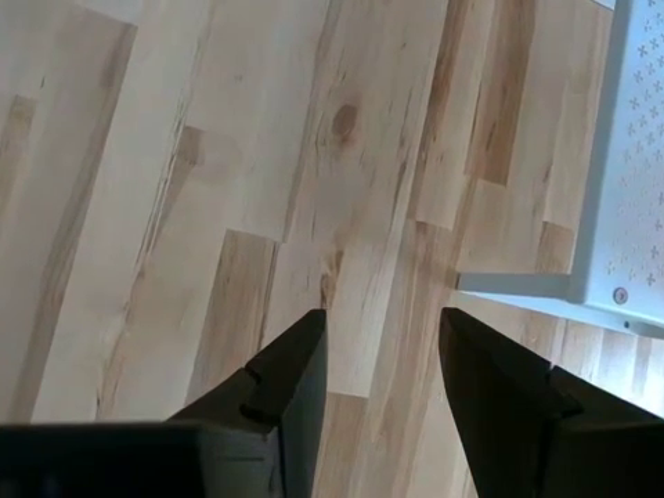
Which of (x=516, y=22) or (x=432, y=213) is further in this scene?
(x=516, y=22)

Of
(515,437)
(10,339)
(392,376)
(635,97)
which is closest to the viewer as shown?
(515,437)

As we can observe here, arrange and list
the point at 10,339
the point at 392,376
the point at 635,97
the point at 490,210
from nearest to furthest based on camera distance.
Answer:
1. the point at 635,97
2. the point at 10,339
3. the point at 392,376
4. the point at 490,210

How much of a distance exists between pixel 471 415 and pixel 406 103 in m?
0.318

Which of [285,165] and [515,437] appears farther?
[285,165]

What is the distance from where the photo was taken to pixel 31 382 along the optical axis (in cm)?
28.3

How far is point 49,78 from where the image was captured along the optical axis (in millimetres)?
292

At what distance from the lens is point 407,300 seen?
1.170ft

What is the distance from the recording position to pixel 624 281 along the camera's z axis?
243 mm

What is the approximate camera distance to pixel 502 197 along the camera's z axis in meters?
0.386

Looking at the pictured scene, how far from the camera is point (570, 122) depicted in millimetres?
410

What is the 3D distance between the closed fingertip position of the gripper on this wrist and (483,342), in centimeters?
3.0

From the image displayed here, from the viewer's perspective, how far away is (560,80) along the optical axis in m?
0.409

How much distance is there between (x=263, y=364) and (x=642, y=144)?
270 millimetres

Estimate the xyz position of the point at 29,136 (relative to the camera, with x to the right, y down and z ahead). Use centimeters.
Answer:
(-19.1, -7.1, 28.8)

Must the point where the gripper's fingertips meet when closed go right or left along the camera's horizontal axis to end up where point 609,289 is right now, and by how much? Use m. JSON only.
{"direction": "right", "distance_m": 0.138}

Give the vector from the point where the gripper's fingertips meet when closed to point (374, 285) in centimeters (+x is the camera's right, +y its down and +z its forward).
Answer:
(1.9, 1.0, 24.1)

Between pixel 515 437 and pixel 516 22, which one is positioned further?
pixel 516 22

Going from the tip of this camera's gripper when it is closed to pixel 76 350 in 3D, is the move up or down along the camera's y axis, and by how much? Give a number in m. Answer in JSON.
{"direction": "down", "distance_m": 0.046}

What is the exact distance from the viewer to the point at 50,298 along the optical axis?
28.8 cm

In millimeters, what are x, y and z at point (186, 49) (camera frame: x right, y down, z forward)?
(-102, -140, 317)

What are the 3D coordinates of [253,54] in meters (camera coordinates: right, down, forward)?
(-0.057, -0.142, 0.330)

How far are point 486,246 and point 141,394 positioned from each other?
0.941 feet

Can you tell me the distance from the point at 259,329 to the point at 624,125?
0.263 m

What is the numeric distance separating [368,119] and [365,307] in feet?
0.482

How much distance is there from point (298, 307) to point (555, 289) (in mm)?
173

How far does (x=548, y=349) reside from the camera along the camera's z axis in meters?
0.393
